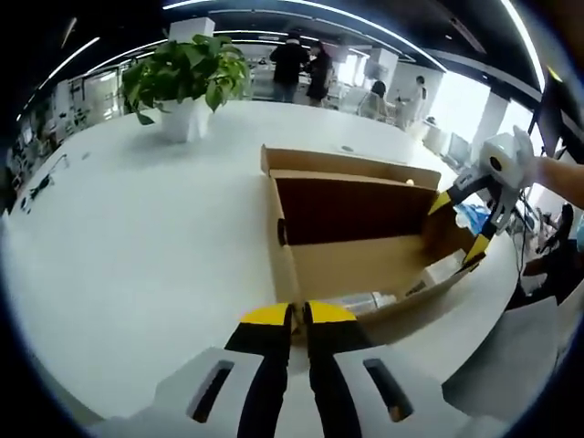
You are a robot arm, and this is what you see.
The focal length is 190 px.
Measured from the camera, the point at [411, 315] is 0.201 m away.
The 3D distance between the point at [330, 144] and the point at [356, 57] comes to 5.630 m.
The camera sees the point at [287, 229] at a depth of 0.254 m.
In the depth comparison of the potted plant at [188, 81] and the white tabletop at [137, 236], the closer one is the white tabletop.
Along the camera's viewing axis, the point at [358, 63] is 3.831 m out.
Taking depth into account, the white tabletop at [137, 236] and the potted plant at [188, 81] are 0.341 m apart.
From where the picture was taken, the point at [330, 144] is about 0.553 m away.
